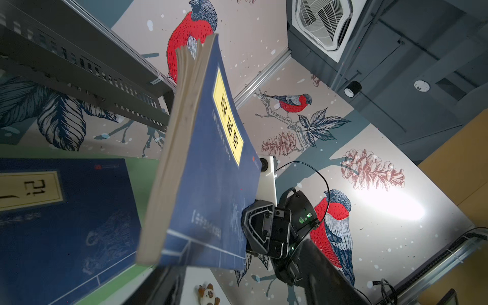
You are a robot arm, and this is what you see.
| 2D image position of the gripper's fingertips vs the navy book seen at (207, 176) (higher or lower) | Lower |
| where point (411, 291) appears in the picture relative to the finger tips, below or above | Below |
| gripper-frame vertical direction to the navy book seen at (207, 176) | Up |
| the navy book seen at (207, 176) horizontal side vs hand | Left |
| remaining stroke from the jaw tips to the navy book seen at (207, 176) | 2.9 centimeters |
